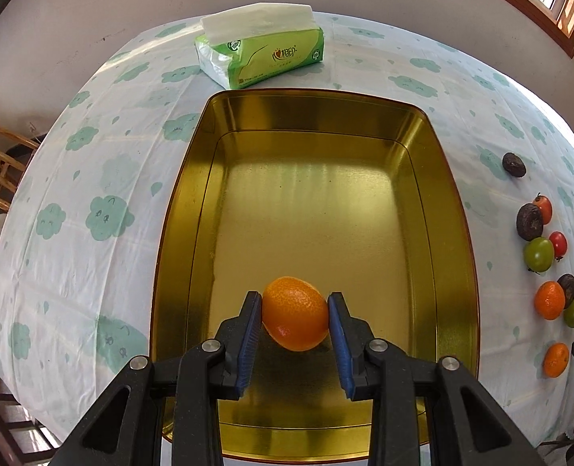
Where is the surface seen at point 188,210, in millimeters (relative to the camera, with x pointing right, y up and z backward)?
(-66, 15, -155)

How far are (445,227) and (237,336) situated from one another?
149 millimetres

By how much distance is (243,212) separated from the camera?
0.182 m

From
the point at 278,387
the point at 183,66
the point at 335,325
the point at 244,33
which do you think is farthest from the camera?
the point at 183,66

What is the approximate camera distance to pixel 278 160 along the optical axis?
0.654 ft

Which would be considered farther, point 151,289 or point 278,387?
point 151,289

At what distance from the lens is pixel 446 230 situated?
0.146 meters

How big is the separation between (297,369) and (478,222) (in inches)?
7.96

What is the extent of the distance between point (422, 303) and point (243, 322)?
13.3 centimetres

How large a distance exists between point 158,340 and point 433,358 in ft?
0.584

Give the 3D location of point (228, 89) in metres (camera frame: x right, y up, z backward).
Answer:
(-0.066, 0.159, -0.234)

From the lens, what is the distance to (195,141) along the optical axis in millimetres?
150

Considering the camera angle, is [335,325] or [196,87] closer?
[335,325]

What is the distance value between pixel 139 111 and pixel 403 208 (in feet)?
1.021

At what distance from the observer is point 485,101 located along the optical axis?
264 millimetres

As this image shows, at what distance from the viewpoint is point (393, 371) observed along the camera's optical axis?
0.061 m

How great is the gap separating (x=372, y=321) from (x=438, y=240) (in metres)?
0.077

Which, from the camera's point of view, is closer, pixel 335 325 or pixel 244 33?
pixel 335 325

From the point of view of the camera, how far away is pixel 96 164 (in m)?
0.208

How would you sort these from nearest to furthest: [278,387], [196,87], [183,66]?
[278,387] < [196,87] < [183,66]

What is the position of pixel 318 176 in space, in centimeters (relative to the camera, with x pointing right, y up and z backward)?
(2.5, 4.5, -19.4)

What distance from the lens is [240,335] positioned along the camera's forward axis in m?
0.083

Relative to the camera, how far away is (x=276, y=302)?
0.110 meters
